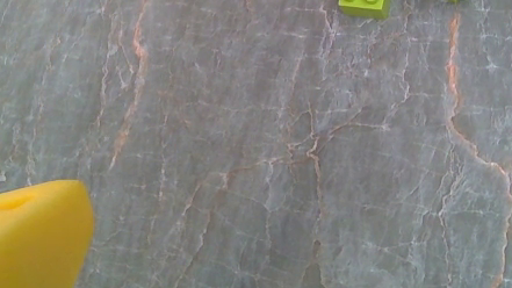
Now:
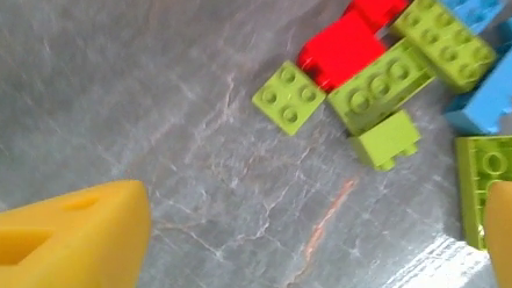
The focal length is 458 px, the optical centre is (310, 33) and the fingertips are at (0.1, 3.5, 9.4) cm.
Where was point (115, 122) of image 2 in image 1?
[263, 83]
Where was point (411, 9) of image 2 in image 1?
out of view
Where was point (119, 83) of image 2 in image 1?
[251, 58]
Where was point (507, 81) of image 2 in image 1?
out of view
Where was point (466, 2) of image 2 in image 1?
out of view
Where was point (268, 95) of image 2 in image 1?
out of view
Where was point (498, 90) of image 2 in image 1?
out of view
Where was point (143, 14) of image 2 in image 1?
[243, 8]
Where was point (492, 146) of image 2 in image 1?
out of view
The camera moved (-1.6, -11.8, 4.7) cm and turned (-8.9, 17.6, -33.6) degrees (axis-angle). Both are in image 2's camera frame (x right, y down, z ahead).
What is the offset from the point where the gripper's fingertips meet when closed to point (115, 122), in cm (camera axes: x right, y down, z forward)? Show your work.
Match in image 1: (263, 83)
Lens distortion: small
Without the rotation = (263, 83) rotated by (8.9, -17.6, 33.6) degrees = (118, -64)
Disparity in y = -64 - 122 = -186 px
Pixels from centre = -64 - 33 = -97 px
Depth = (focal length * move down - pixels from centre * move ahead) / disparity = (458 * (-11.8) - (-97) * 4.7) / (-186) = (-5404.4 - (-455.9)) / (-186) = -4948.5 / (-186) = 26.6 cm
Right of the camera = (x - centre x) * depth / focal length = (115 - 310) * 26.6 / 458 = -11.3 cm
Down from the camera = (y - centre y) * depth / focal length = (122 - 33) * 26.6 / 458 = 5.2 cm
From the fingertips = (right, down, depth) - fingertips = (-11.3, 5.2, 26.6) - (0.1, 3.5, 9.4) = (-11.4, 1.7, 17.2) cm
If I closed now, would that point be between the fingertips? no
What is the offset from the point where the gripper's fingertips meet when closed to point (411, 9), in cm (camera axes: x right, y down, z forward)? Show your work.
Match in image 1: out of view, so can't triangulate
Depth ~ 29.0 cm
Right of the camera = (x - centre x) * depth / focal length = (411 - 310) * 29.0 / 458 = 6.4 cm
Down from the camera = (y - centre y) * depth / focal length = (9 - 33) * 29.0 / 458 = -1.5 cm
From the fingertips = (right, down, depth) - fingertips = (6.4, -1.5, 29.0) - (0.1, 3.5, 9.4) = (6.3, -5.0, 19.6) cm
If I closed now, would that point be between the fingertips? no
